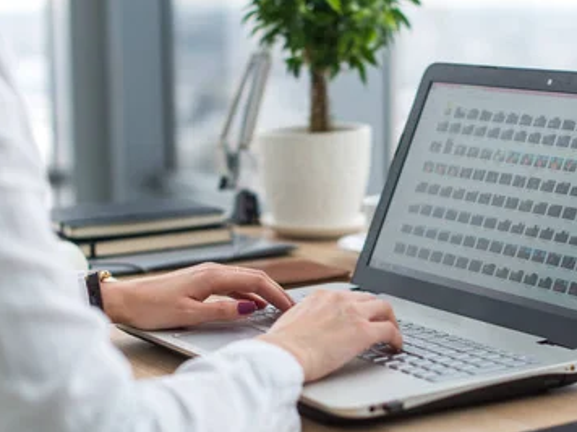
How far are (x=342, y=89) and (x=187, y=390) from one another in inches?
65.3

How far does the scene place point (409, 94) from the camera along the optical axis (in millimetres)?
2386

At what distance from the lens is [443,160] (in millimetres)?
1217

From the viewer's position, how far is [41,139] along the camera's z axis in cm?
348

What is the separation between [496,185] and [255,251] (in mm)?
542

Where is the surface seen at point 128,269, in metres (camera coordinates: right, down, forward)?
(-0.20, 0.07, 1.51)

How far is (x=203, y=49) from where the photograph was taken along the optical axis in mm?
3130

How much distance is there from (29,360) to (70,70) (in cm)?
259

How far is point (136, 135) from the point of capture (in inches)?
126

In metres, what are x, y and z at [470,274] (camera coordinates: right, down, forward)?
(0.17, 0.06, 1.14)

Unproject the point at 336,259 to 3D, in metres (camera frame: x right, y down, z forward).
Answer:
(0.06, 0.06, 1.60)

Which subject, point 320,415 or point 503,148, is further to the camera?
point 503,148

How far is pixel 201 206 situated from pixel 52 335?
1.09m

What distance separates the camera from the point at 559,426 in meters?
0.88

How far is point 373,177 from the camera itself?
2.38m

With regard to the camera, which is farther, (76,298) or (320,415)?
(320,415)

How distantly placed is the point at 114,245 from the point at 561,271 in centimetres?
78

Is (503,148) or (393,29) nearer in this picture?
(503,148)

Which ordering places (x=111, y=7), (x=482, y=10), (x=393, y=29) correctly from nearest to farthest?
(x=393, y=29), (x=482, y=10), (x=111, y=7)

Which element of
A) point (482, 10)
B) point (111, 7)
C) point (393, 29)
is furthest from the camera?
point (111, 7)

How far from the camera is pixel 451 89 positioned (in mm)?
1241

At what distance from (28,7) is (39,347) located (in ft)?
9.18

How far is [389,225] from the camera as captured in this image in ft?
4.12
